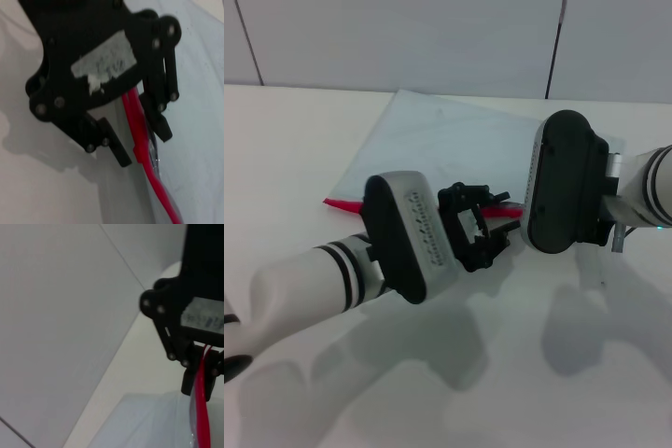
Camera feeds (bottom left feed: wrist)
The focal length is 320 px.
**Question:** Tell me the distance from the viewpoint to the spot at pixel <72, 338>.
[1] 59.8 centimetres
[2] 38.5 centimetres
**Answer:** 1

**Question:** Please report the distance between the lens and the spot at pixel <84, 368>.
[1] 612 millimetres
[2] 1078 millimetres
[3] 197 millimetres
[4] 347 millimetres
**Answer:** 1

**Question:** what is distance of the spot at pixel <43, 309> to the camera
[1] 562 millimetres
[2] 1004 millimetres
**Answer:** 1

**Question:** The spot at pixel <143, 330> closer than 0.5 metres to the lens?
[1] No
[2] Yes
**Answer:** 1

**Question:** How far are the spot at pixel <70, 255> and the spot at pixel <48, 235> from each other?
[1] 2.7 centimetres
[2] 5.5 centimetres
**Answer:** 2

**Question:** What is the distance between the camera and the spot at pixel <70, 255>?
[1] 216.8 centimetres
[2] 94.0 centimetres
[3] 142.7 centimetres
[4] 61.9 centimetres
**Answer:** 4

